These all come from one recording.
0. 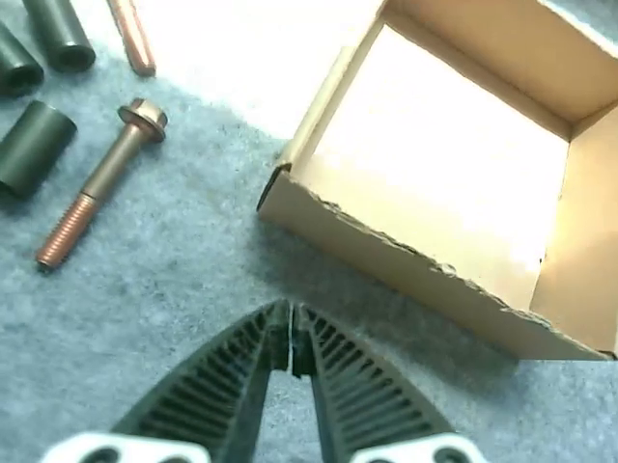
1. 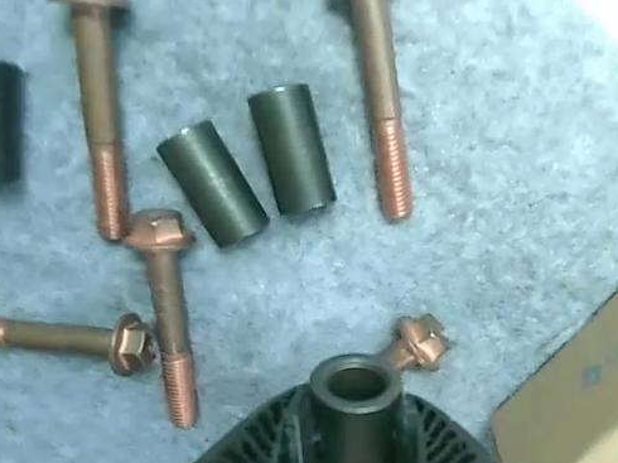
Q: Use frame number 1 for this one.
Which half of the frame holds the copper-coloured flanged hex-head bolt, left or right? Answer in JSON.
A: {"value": "left"}
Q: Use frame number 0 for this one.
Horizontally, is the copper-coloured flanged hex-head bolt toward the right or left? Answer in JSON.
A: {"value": "left"}
